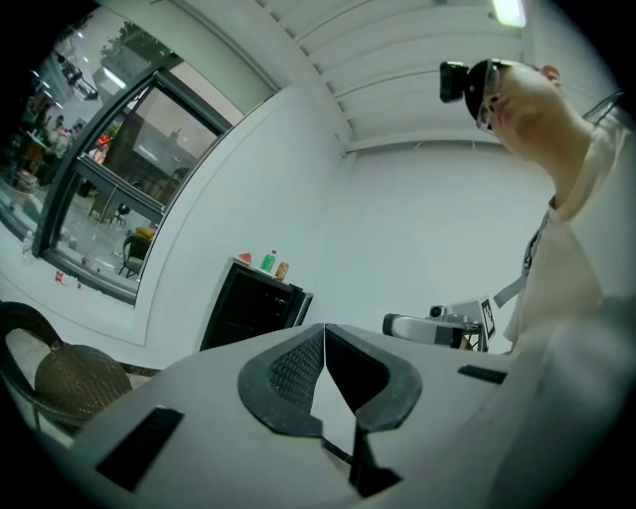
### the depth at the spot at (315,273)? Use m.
Looks like 1.228 m.

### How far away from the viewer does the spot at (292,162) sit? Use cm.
Roughly 113.3 cm.

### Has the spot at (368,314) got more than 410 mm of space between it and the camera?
Yep.

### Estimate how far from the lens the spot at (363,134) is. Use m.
Somewhere near 1.491 m.

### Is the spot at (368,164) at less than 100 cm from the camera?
Nope.

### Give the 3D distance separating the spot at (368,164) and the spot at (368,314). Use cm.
Somewhere around 149.8 cm.

